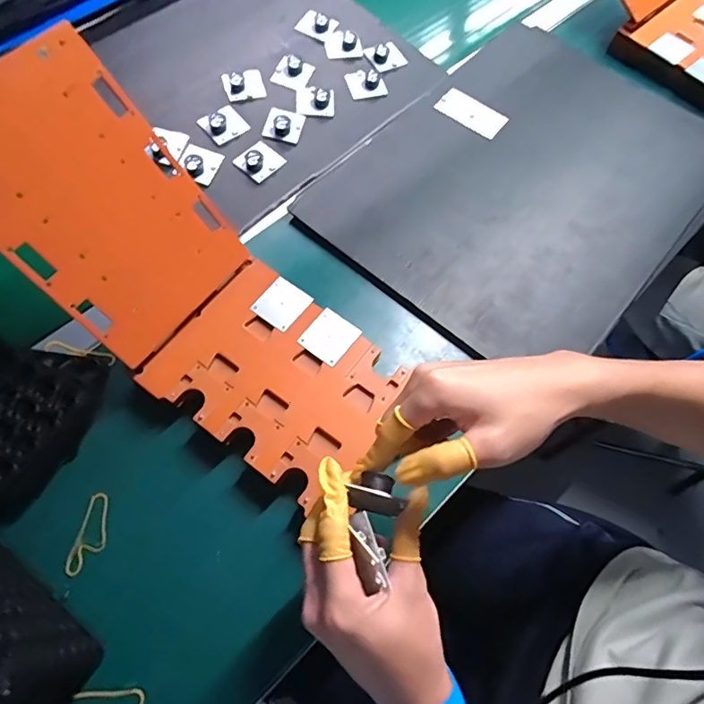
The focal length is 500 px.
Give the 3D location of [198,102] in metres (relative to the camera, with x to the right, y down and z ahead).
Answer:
(-0.191, -0.311, 0.625)

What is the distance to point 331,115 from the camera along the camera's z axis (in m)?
0.64

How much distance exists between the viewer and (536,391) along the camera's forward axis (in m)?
0.31

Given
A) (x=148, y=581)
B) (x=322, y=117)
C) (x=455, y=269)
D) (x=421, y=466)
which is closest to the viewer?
(x=421, y=466)

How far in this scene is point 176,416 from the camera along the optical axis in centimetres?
47.4

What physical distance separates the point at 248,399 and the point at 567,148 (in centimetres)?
49.8

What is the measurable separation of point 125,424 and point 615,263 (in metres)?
0.55

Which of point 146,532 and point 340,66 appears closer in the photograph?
point 146,532

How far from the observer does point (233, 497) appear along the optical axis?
0.46 m

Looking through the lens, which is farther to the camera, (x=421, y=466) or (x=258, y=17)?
(x=258, y=17)

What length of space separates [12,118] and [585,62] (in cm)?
68.6

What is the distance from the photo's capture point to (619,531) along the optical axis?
56.0cm

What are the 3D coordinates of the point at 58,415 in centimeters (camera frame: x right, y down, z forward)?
(-26.2, 5.6, 44.7)

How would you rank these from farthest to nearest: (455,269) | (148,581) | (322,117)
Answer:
(322,117) → (455,269) → (148,581)

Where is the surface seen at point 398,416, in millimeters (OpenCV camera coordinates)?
(29, 41, 314)

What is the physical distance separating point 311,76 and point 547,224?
360 millimetres

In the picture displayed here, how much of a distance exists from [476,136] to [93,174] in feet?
1.48

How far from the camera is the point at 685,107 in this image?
66.3 cm

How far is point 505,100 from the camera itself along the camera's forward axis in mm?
652

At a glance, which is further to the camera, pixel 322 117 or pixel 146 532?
pixel 322 117

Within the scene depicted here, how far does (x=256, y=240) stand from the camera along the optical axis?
22.61 inches

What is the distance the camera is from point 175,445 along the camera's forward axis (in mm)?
470

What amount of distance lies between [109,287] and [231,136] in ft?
0.92
